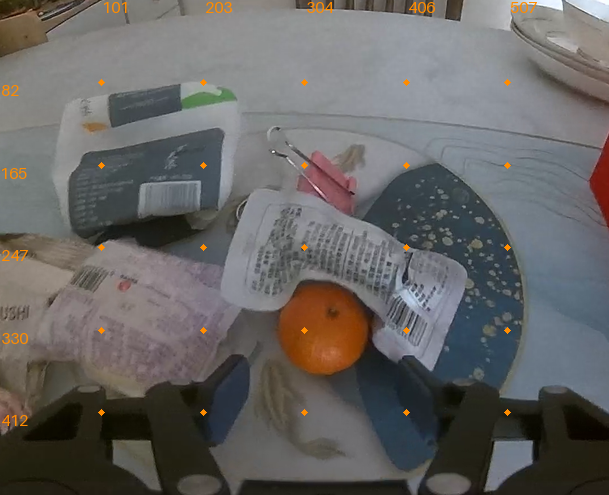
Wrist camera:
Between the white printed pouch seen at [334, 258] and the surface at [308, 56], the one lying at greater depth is the surface at [308, 56].
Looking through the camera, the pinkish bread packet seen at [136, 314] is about 6in away.
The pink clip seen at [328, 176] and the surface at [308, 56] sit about 9in from each other.
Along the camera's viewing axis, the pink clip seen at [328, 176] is 9in out.
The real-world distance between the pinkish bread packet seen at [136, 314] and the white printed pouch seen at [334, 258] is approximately 3in.
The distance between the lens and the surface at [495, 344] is 7in.
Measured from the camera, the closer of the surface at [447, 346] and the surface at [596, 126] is the surface at [447, 346].
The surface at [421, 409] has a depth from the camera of 4in.
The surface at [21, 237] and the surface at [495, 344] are 10in apart.
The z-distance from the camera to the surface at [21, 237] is 8in.
